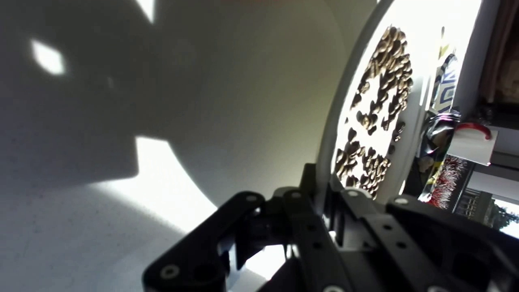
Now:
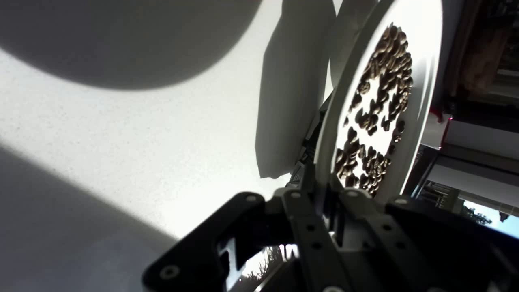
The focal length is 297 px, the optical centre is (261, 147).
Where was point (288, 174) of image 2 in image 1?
hidden
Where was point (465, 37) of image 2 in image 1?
[502, 44]
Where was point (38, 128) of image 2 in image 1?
hidden
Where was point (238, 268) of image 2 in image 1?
on the gripper
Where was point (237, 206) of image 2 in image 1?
on the gripper
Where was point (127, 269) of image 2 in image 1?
out of view
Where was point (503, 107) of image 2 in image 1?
out of view
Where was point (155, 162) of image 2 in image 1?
hidden
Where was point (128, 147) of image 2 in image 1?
hidden
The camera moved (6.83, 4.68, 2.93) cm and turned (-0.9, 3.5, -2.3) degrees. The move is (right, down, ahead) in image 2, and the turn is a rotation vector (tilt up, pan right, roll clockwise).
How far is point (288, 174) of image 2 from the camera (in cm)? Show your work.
Match in image 1: hidden, so can't triangulate
Depth ≈ 34.6 cm
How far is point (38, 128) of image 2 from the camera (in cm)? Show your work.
Match in image 1: hidden, so can't triangulate
Depth ≈ 13.6 cm
